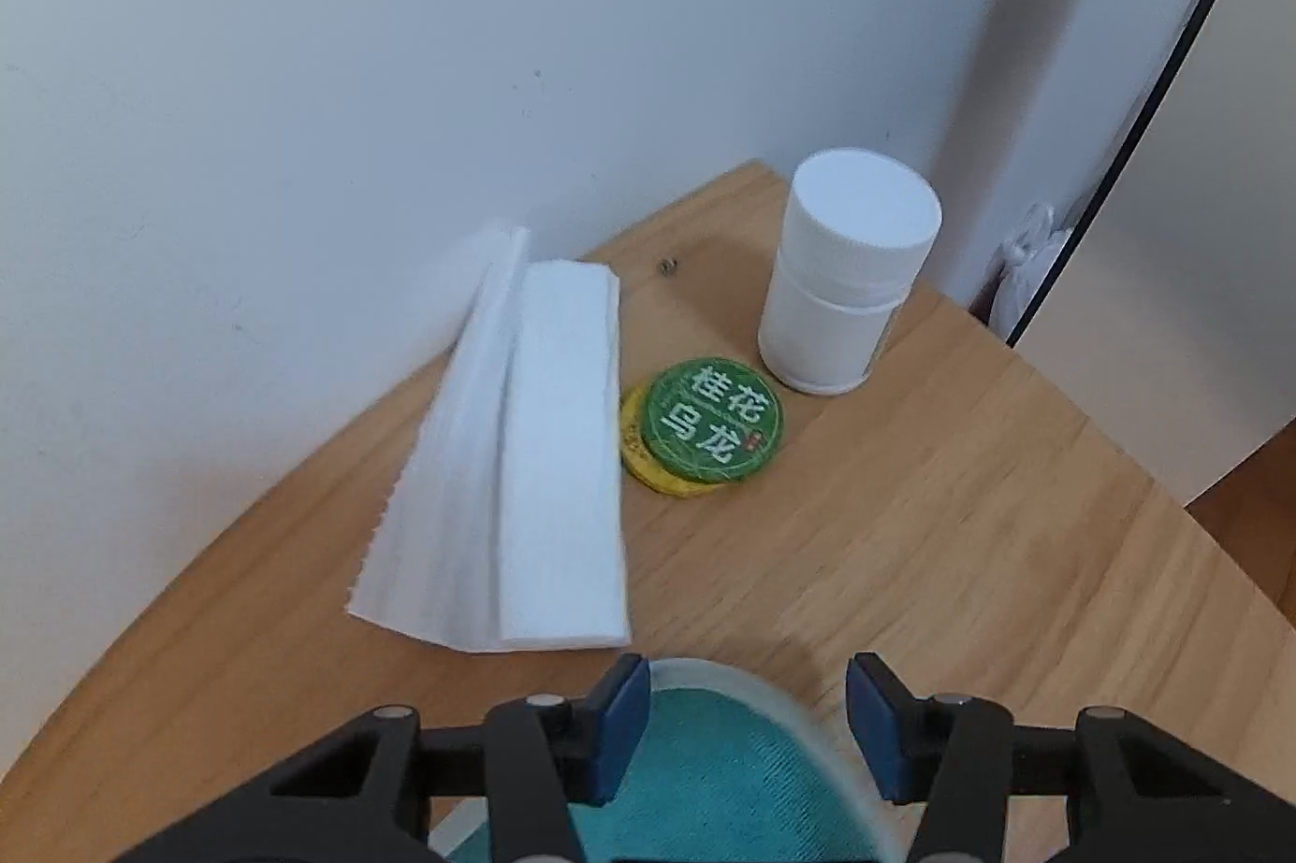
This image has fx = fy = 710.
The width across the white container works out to 3 cm.
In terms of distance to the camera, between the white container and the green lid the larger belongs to the green lid.
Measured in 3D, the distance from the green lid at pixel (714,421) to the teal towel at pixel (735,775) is 9 cm.
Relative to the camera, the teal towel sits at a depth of 16 cm.
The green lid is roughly 4 cm across.
